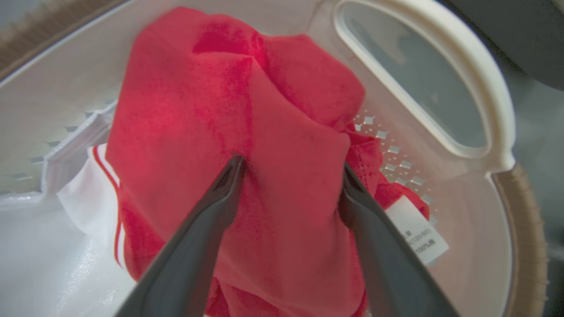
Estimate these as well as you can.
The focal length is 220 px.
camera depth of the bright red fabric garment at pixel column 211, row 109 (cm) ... 10.0
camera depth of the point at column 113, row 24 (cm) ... 9.1
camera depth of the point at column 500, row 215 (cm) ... 10.1
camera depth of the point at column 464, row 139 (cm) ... 10.0
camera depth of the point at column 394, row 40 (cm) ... 9.4
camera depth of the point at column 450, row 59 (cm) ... 8.3
